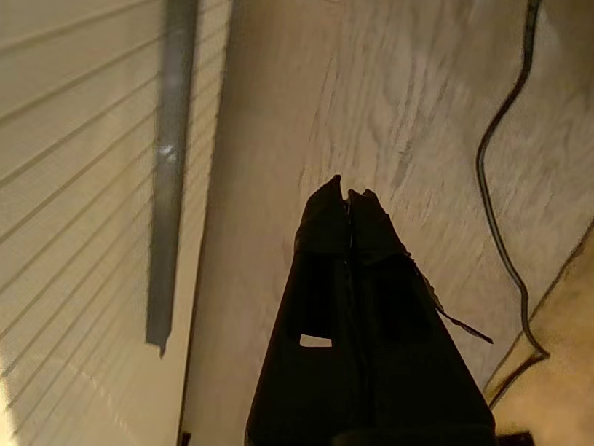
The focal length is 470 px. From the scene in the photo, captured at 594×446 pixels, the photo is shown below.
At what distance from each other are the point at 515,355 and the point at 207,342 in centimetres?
49.9

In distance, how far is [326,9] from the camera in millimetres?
494

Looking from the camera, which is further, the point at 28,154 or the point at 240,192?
the point at 240,192

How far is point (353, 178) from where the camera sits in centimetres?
60.2

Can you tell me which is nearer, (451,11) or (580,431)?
(451,11)

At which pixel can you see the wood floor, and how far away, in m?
[413,86], 0.531 m

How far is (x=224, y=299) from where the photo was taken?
0.754 m

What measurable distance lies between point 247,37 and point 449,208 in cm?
32.3

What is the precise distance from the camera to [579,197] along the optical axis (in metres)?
0.570

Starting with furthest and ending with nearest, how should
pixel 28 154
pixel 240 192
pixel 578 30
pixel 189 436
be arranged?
1. pixel 189 436
2. pixel 240 192
3. pixel 578 30
4. pixel 28 154

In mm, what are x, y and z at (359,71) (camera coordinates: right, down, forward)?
(70, -168, 526)

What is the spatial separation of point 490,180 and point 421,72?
0.162 metres

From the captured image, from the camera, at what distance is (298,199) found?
2.060 feet

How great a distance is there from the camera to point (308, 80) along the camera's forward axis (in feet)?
1.767

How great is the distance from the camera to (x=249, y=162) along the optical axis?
609 mm

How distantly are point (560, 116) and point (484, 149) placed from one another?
100mm

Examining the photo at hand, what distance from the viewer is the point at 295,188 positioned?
622mm

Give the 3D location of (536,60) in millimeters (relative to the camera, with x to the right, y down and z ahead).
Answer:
(254, -172, 497)
